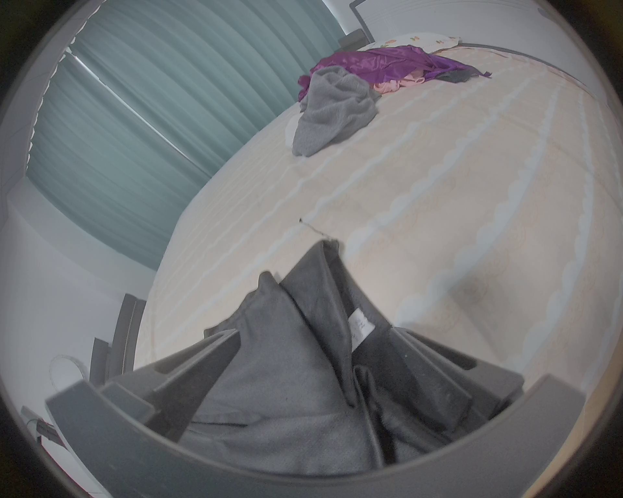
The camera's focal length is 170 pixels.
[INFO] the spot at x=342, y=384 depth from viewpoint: 0.089 m
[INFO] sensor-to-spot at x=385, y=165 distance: 0.179 m
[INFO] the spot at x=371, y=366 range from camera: 0.092 m
